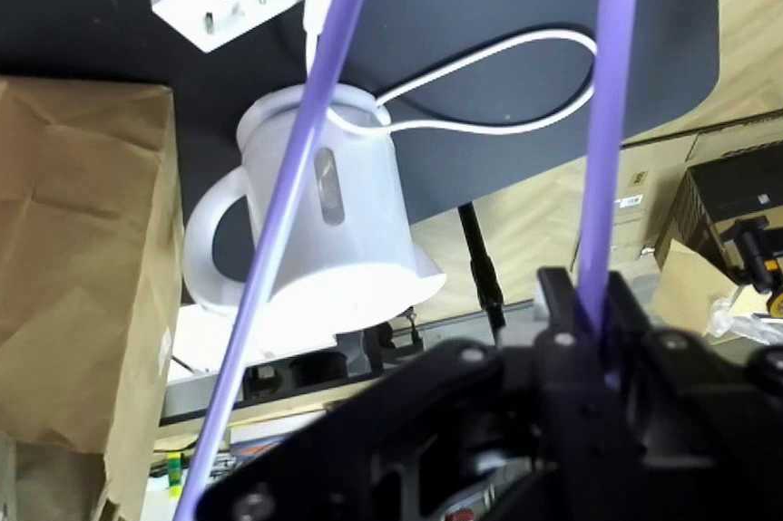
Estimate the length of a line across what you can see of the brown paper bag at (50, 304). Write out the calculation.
True size ≈ 34.8 cm
Opposite edges: (15, 520), (87, 81)
Size in the image = sqrt((87 - 15)^2 + (520 - 81)^2) = 445 px
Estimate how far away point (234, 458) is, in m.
1.71
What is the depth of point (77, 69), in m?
0.48
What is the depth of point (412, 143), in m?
0.67
